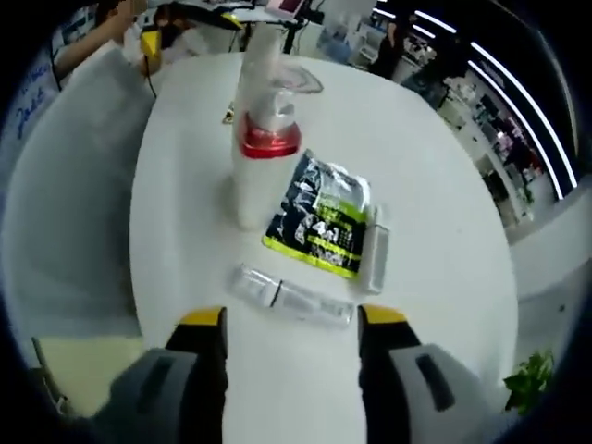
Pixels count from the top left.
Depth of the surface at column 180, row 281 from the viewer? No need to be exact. Close to 7 in.
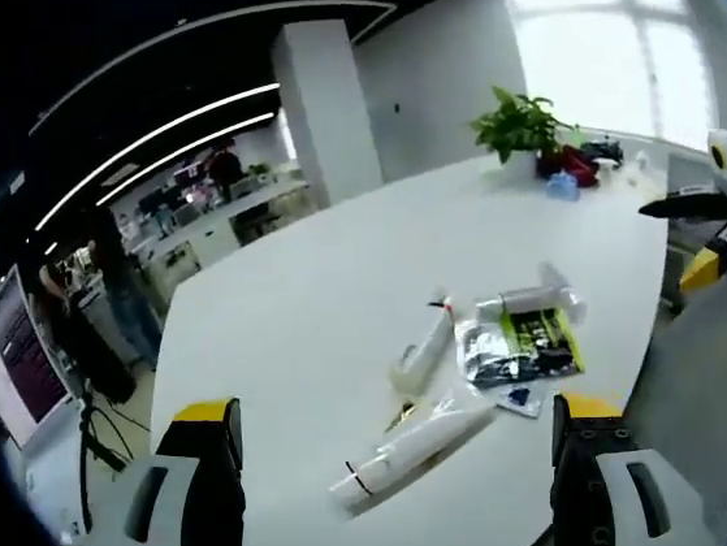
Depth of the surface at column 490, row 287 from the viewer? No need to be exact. Close to 17 in.
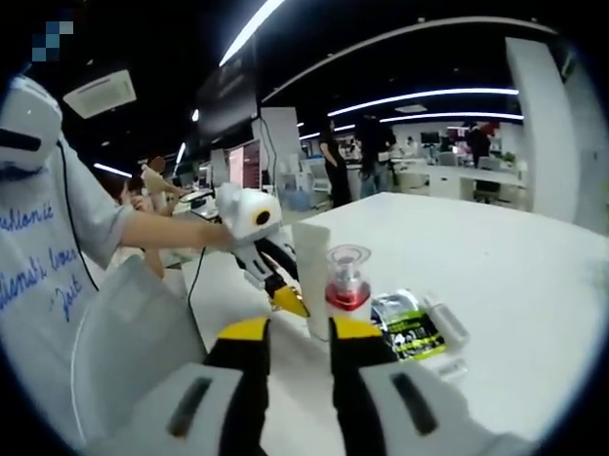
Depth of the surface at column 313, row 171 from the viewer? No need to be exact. Close to 143 in.
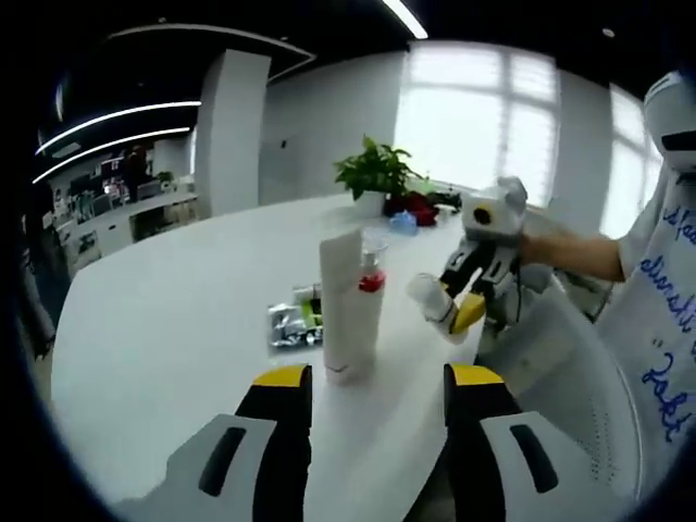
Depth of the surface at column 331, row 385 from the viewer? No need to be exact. Close to 10 in.
